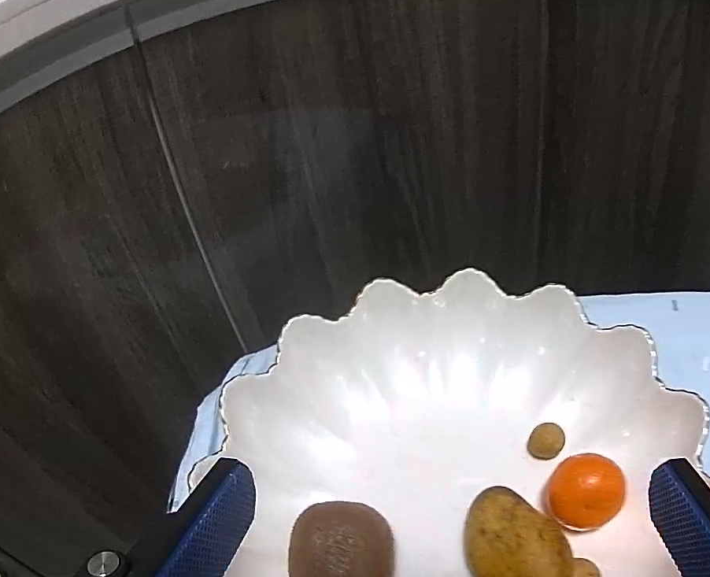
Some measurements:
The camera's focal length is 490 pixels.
For the scalloped white bowl at pixel column 457, row 356 and the spot at pixel column 516, row 548, which is farther from the camera?
The scalloped white bowl.
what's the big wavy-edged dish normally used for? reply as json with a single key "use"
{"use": "holding or serving food"}
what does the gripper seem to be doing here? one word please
grasping
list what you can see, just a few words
scalloped bowl, assorted produce, light blue cloth, dark wood panels, gripper fingers
